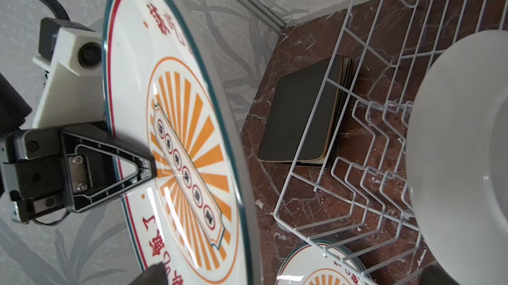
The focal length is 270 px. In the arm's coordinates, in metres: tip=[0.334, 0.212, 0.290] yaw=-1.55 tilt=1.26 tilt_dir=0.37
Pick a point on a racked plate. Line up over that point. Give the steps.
Racked plate: at (501, 166)
Where the gripper would land: (286, 277)
Offset right in the picture ≈ 0.061 m
Offset up in the picture ≈ 0.070 m
Picture right, in the arm's axes = (cos(yaw), sin(yaw)) = (cos(-1.55), sin(-1.55)) = (0.021, -1.000)
Picture up, in the arm's axes = (-sin(yaw), cos(yaw)) = (1.000, 0.021)
Move = offset right · picture right + offset up · picture up = 0.061 · (0.021, -1.000) + 0.070 · (1.000, 0.021) = (0.071, -0.060) m
Target = tip + move = (0.334, 0.212) + (0.071, -0.060) = (0.405, 0.152) m
Distance to move = √(0.071² + (-0.060)²) = 0.093 m
Already lined up (within 0.02 m)? 0.093 ≥ 0.02, so no
